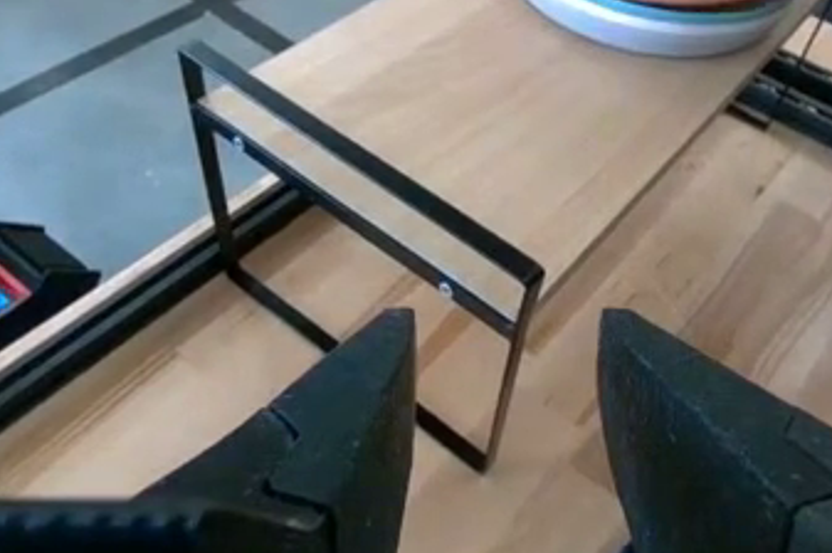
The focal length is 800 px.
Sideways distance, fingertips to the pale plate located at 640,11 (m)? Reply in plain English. The left/right gap between the gripper fingers and the pale plate located at 640,11 measures 0.094 metres to the right.
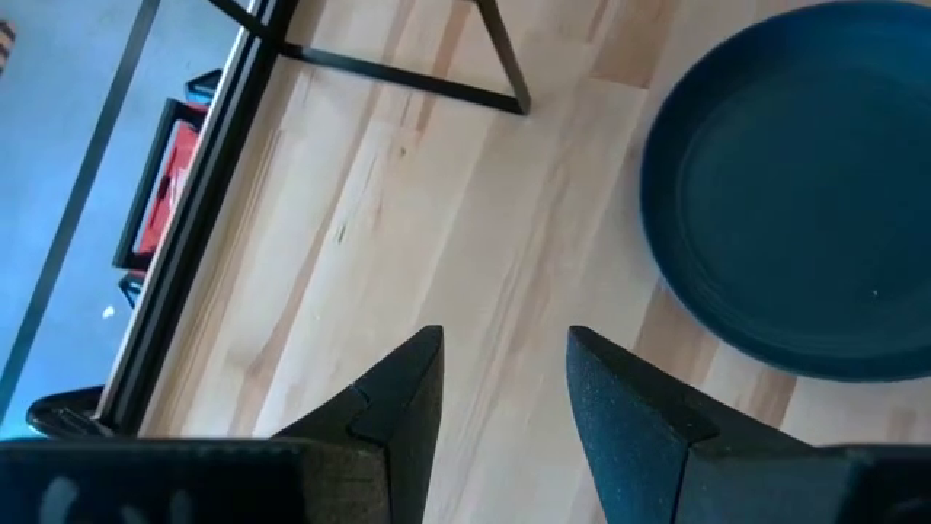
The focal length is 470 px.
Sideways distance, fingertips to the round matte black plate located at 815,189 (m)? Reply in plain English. The left/right gap between the gripper fingers and the round matte black plate located at 815,189 measures 0.185 metres to the right.
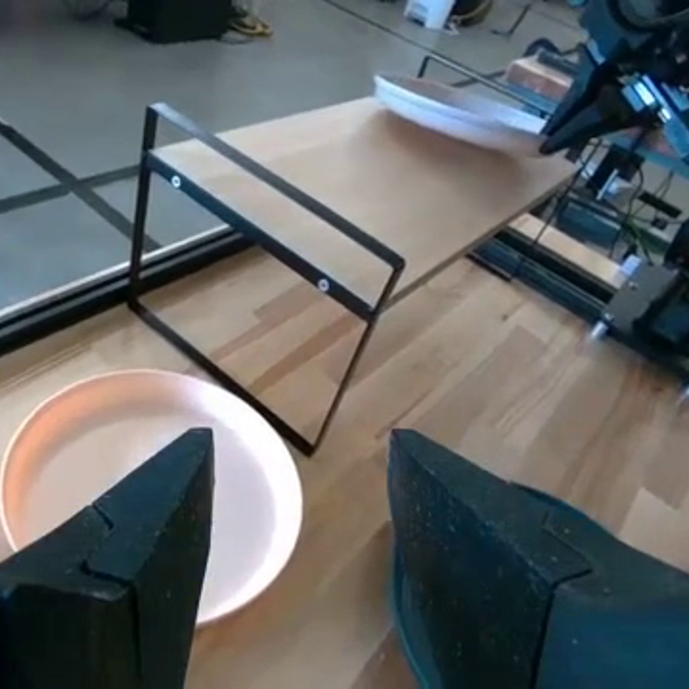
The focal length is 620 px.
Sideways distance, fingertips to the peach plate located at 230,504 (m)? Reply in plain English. The left/right gap between the gripper fingers and the peach plate located at 230,504 measures 0.026 metres to the left.
